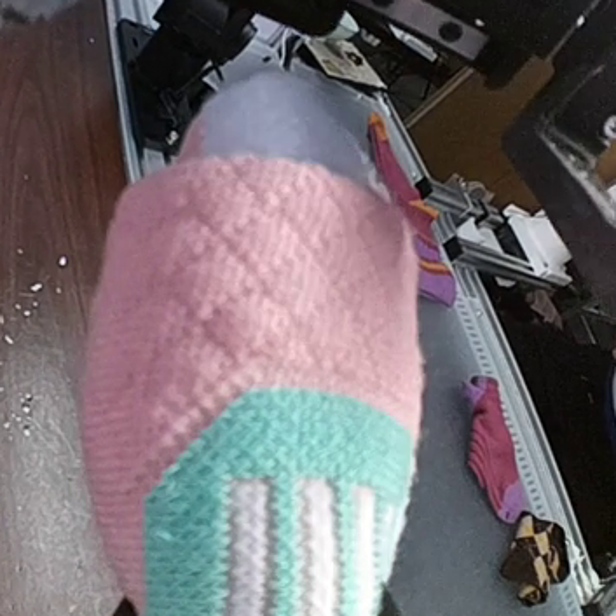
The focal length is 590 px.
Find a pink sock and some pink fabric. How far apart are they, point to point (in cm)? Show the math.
Pink sock: pixel (492, 466), depth ≈ 56.9 cm
Pink fabric: pixel (260, 274), depth ≈ 6.9 cm
Difference across the image ≈ 33.5 cm
Depth difference = 56.9 - 6.9 = 50.0 cm
Total distance = √(difference across the image² + depth difference²) = √(33.5² + 50.0²) = 60.2 cm
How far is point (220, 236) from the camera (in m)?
0.07
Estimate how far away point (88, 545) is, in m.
0.31
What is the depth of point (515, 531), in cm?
54.9
